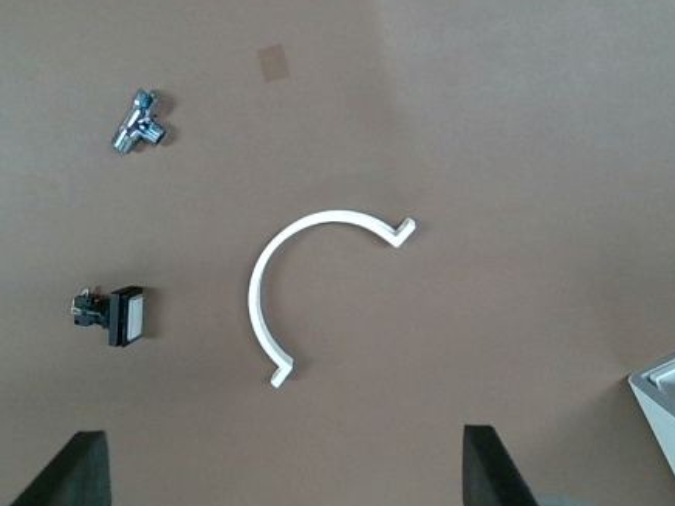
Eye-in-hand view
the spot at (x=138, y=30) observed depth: 525 millimeters
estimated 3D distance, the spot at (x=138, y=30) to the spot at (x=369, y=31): 208 millimeters
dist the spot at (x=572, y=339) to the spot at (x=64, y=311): 483 millimeters
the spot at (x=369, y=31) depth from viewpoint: 527 millimeters
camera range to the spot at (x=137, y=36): 526 millimeters
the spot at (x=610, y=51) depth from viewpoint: 532 millimeters
